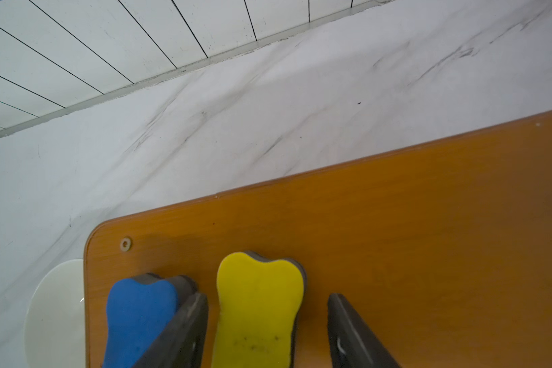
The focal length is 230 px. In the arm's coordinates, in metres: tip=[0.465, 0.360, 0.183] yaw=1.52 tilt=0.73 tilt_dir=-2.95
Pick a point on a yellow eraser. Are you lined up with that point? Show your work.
Yellow eraser: at (256, 336)
Where the gripper would land if lowered vertically: (267, 307)
Error right in the picture ≈ -0.002 m
Error up in the picture ≈ -0.006 m
Picture right, in the arm's axes = (cos(yaw), sin(yaw)) = (cos(1.52), sin(1.52)) = (0.051, 0.999)
Picture up, in the arm's axes = (-sin(yaw), cos(yaw)) = (-0.999, 0.051)
Move = error right · picture right + error up · picture up = -0.002 · (0.051, 0.999) + (-0.006) · (-0.999, 0.051) = (0.006, -0.002) m
Goal = tip + move = (0.465, 0.360) + (0.006, -0.002) = (0.471, 0.358) m
Length of the move = √(0.006² + (-0.002)²) = 0.006 m
Lined up (within 0.02 m)? 0.006 < 0.02, so yes
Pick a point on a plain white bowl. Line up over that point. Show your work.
Plain white bowl: at (54, 324)
Where the gripper would land if lowered vertically: (267, 307)
Error right in the picture ≈ -0.266 m
Error up in the picture ≈ -0.063 m
Picture right, in the arm's axes = (cos(yaw), sin(yaw)) = (cos(1.52), sin(1.52)) = (0.051, 0.999)
Picture up, in the arm's axes = (-sin(yaw), cos(yaw)) = (-0.999, 0.051)
Move = error right · picture right + error up · picture up = -0.266 · (0.051, 0.999) + (-0.063) · (-0.999, 0.051) = (0.049, -0.269) m
Goal = tip + move = (0.465, 0.360) + (0.049, -0.269) = (0.514, 0.091) m
Length of the move = √(0.049² + (-0.269)²) = 0.273 m
Already lined up (within 0.02 m)? 0.273 ≥ 0.02, so no
